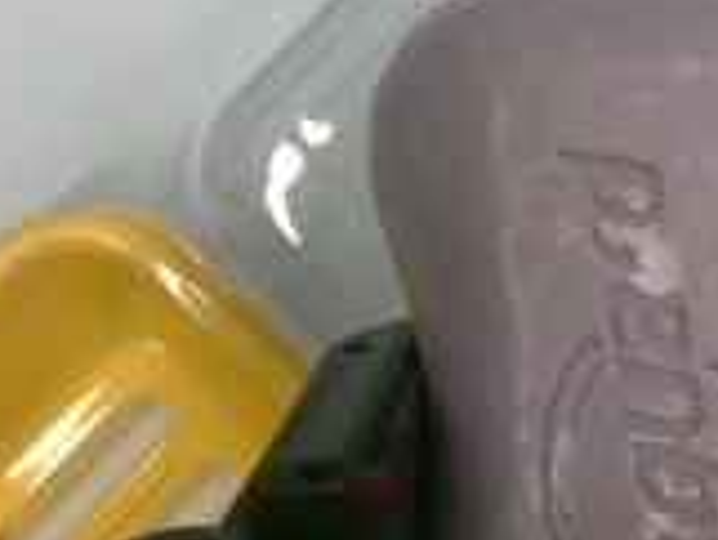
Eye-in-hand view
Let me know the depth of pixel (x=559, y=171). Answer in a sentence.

Relative to the camera, pixel (x=559, y=171) sits at a depth of 0.083 m.

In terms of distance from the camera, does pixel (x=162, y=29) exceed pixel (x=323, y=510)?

Yep

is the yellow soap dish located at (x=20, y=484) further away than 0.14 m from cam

Yep

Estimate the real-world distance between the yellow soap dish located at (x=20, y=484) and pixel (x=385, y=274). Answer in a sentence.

Between the yellow soap dish located at (x=20, y=484) and pixel (x=385, y=274), the distance is 0.076 m.

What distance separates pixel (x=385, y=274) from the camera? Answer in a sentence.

Looking through the camera, pixel (x=385, y=274) is about 0.188 m away.

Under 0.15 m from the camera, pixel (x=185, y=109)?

Nope

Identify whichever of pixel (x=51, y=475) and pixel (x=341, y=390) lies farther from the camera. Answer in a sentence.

Looking at pixel (x=51, y=475) and pixel (x=341, y=390), the one further back is pixel (x=51, y=475).

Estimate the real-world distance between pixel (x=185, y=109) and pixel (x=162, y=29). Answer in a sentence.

The straight-line distance between pixel (x=185, y=109) and pixel (x=162, y=29) is 0.016 m.

